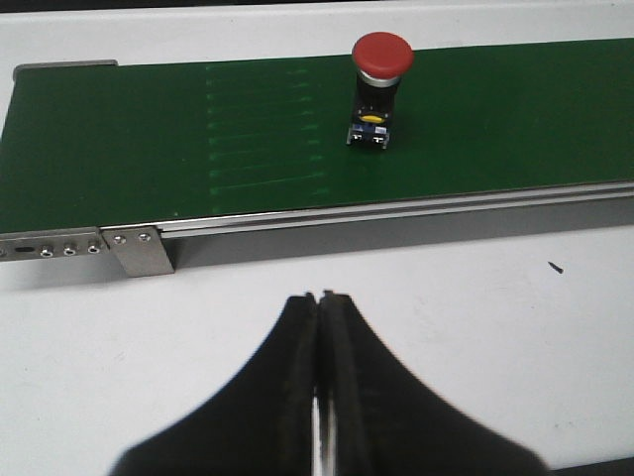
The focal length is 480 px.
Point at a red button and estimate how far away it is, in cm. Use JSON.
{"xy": [381, 54], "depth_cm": 29.5}
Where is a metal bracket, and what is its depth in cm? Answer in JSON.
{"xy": [137, 247], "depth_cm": 33.1}
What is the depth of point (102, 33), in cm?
50.9
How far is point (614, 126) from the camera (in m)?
0.375
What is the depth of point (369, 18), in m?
0.541
